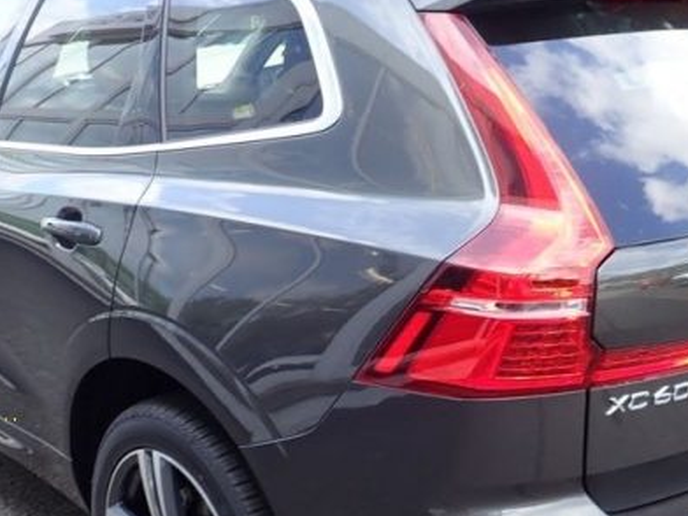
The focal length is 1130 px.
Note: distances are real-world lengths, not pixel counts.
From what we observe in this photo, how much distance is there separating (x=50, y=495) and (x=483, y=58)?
8.08 ft

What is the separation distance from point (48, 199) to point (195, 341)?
0.77 m

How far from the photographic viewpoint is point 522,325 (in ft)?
6.27

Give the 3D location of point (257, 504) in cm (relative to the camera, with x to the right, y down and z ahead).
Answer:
(-18, 50, 227)

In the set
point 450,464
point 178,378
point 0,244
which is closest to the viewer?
point 450,464

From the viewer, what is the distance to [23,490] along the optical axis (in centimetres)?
390

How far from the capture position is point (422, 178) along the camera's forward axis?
2089mm

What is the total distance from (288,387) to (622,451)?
2.06 ft

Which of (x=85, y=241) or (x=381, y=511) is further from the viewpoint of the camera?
(x=85, y=241)

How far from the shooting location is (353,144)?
7.29 ft

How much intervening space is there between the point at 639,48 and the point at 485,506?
1.01 meters

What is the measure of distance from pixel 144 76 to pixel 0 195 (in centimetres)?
59

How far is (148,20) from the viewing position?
2.87 meters

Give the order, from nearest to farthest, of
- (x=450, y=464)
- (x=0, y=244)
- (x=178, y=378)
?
(x=450, y=464), (x=178, y=378), (x=0, y=244)

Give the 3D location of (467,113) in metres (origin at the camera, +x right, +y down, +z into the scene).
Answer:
(0.23, -0.26, 2.09)

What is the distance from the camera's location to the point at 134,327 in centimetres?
252

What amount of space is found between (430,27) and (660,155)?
50 centimetres

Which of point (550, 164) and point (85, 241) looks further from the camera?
point (85, 241)

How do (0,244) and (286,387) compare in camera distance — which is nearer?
(286,387)

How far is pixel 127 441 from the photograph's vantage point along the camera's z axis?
2624mm

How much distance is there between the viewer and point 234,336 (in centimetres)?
226

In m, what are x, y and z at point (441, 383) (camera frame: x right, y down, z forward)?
(0.17, 0.22, 1.94)

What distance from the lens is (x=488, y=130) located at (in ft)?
6.79
